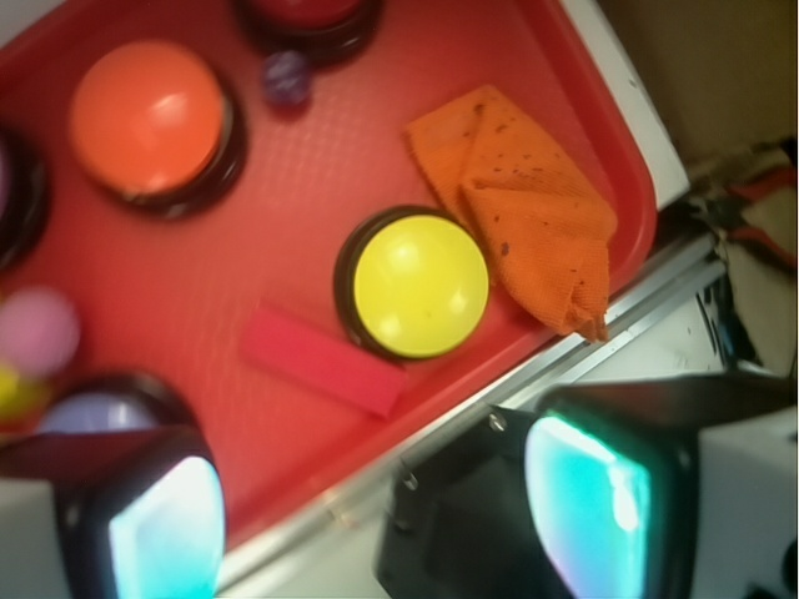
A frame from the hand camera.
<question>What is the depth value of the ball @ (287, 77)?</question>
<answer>20.5 cm</answer>
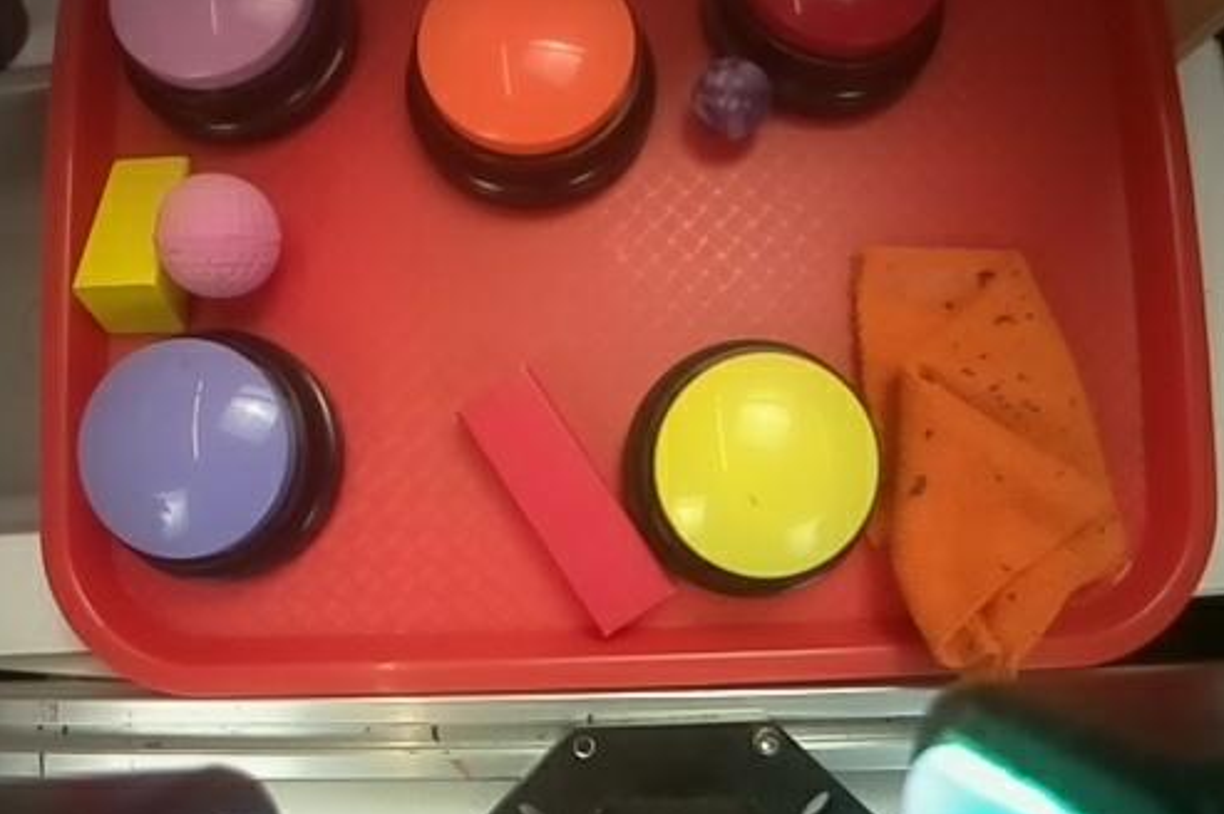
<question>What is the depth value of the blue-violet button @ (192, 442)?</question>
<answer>25.4 cm</answer>
